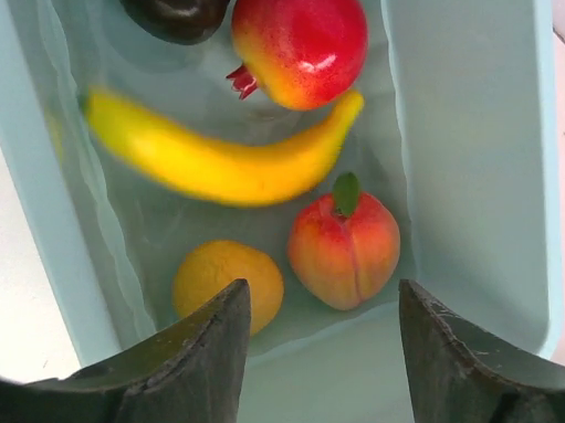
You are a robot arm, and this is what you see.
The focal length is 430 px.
**Question:** If you rotated this photo by 180 degrees, would the red fruit near <300, 36> be the higher of the two, compared with the banana?
**Answer:** no

**Question:** If the photo is cropped starting at the upper edge, would the banana be removed before the red fruit near <300, 36>?
**Answer:** no

